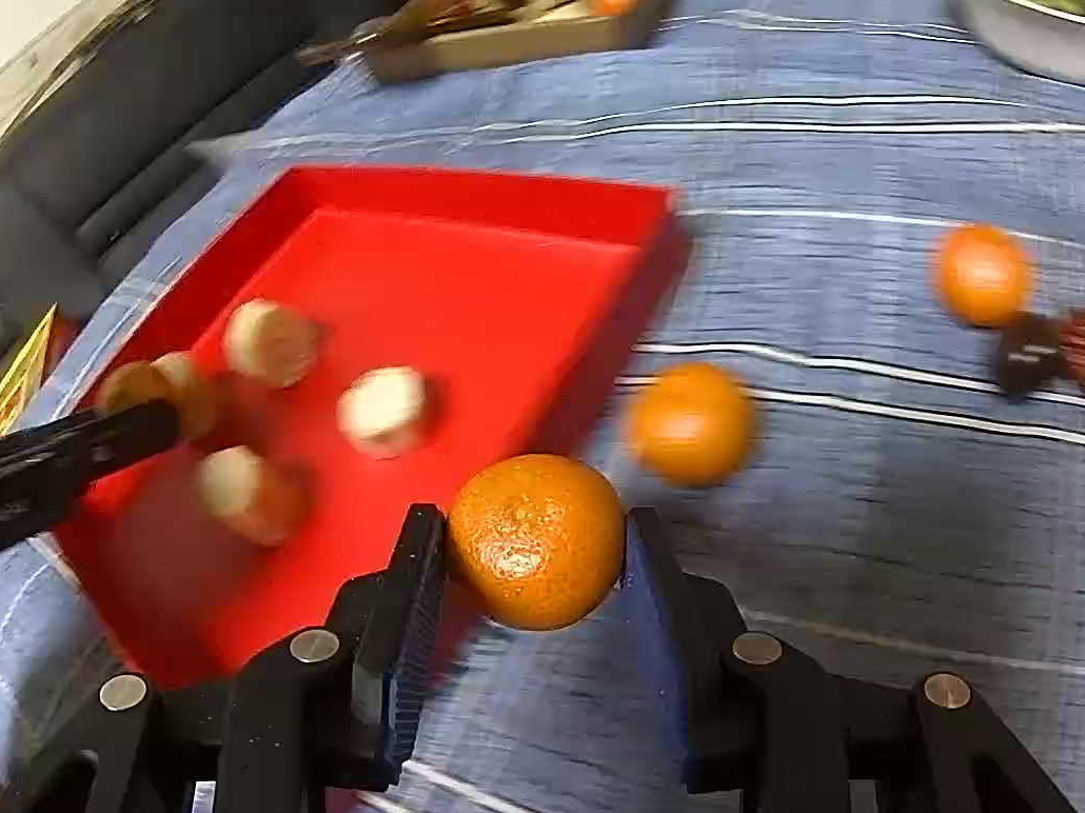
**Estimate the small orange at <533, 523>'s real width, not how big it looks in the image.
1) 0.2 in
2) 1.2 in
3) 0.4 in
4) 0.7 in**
2) 1.2 in

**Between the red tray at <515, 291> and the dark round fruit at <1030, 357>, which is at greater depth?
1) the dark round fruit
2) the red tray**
2) the red tray

